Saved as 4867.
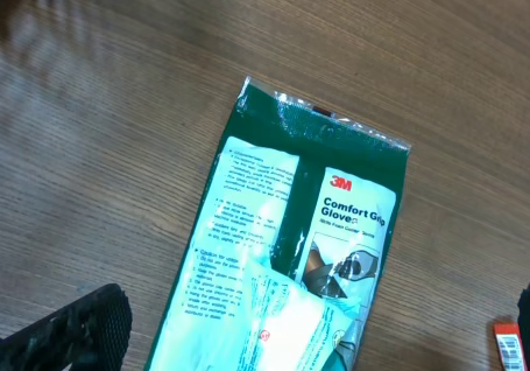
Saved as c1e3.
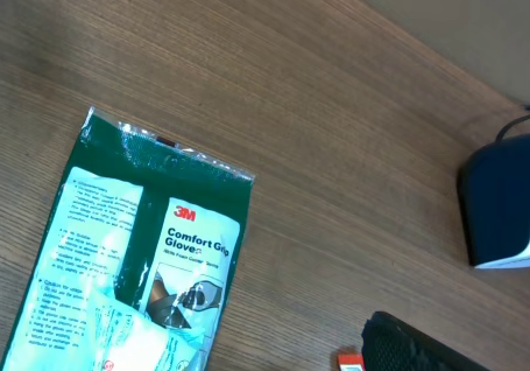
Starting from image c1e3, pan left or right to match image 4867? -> left
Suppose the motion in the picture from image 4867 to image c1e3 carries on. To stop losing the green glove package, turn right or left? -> left
